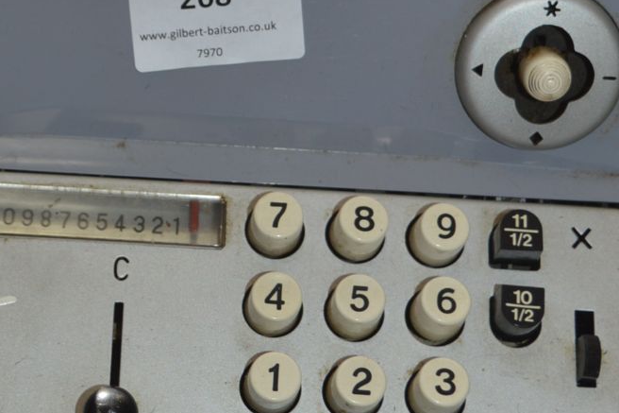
If I drew a straight line from the round dial selector at (541,67) to the vintage olivetti adding machine at (229,142), how long would it be?
86 mm
distance camera the round dial selector at (541,67)
684 mm
From this vantage point, how far off is the vintage olivetti adding machine at (229,142)?
697 mm
